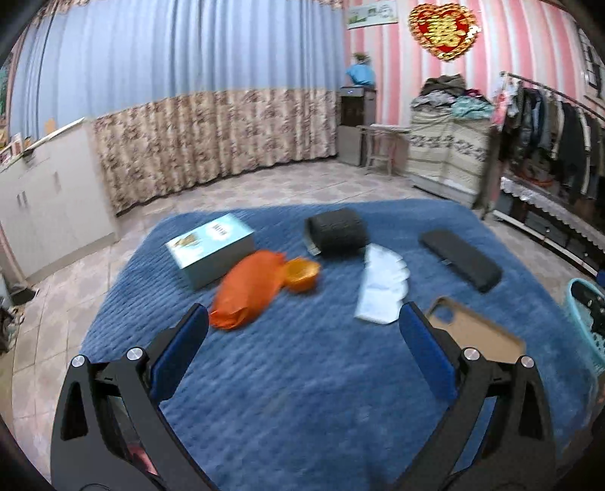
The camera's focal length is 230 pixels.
Of the point at [396, 94] and the point at [305, 239], the more remote from the camera is the point at [396, 94].
The point at [172, 373] and the point at [340, 128] sit about 3089mm from each other.
When the point at [248, 249] and the point at [388, 149] are compared by camera distance, the farther is the point at [388, 149].
The camera depth at the point at [340, 128] is 2720mm.
Comparing the point at [172, 373] with the point at [174, 418], the nearer to the camera is the point at [172, 373].
The point at [305, 239] lies at a distance from the point at [396, 94] of about 2763mm.
